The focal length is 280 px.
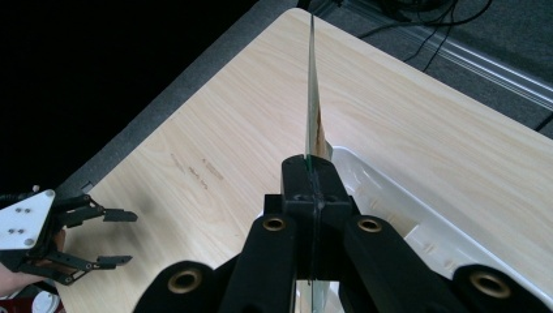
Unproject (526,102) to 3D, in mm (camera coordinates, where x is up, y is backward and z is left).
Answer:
(188, -978, -869)

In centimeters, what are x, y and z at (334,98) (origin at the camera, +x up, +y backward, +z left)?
(8.6, -42.0, -8.7)

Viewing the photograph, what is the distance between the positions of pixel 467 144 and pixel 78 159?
1.29 meters

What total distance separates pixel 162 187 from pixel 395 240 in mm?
427

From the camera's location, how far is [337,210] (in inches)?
3.07

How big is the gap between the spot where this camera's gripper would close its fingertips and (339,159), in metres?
0.21

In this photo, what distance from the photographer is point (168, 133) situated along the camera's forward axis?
47.5 centimetres

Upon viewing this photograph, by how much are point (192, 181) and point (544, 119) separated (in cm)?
116.1

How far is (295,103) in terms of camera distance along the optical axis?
433 mm

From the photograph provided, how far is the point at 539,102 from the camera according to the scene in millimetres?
963

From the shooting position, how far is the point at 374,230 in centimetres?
6.8

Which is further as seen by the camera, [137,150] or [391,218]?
[137,150]

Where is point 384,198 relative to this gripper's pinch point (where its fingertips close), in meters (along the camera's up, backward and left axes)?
(-0.041, -0.202, -0.111)

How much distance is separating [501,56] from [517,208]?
1.03m

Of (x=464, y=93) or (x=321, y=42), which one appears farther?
(x=464, y=93)

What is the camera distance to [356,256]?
2.54 inches

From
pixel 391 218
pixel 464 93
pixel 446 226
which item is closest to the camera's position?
pixel 446 226

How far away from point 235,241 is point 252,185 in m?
0.08

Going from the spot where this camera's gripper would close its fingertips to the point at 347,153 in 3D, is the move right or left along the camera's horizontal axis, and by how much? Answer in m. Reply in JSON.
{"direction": "right", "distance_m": 0.065}

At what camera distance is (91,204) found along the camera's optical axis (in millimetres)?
375

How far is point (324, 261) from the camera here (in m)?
0.08

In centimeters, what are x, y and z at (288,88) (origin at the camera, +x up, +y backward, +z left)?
(10.8, -44.7, -2.0)

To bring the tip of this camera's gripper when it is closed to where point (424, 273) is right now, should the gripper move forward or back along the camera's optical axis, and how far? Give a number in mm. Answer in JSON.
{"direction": "back", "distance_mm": 59}

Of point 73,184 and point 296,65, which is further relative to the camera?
point 73,184

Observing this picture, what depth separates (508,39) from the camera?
1.07m

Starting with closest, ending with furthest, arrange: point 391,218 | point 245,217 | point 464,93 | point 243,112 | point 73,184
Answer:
point 391,218 < point 245,217 < point 243,112 < point 464,93 < point 73,184

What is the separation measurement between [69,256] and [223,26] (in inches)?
46.11
